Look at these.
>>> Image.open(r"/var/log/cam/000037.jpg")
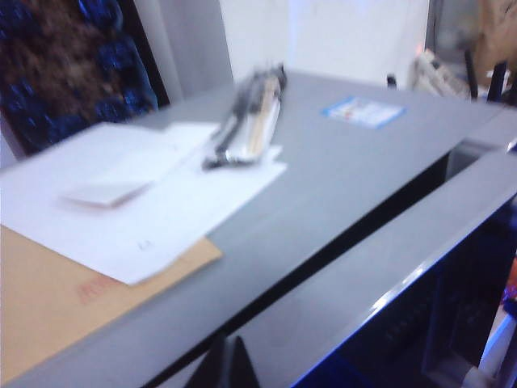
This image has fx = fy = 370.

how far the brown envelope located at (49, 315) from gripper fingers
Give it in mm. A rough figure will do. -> 123 mm.
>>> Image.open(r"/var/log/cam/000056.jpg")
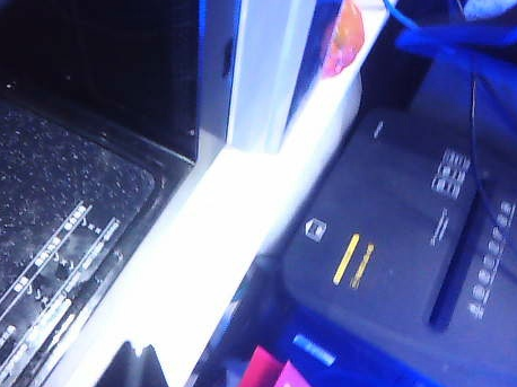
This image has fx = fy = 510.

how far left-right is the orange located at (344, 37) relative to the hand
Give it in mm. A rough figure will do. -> 125 mm to the right.
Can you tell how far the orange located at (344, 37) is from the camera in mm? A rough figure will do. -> Maybe 392 mm.
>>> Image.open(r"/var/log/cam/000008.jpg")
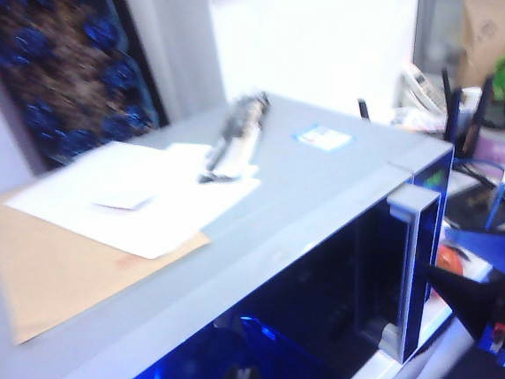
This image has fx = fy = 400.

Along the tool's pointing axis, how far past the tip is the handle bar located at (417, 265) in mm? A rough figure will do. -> Still 258 mm.
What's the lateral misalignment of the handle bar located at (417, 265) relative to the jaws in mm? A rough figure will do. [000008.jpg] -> Around 140 mm to the right.
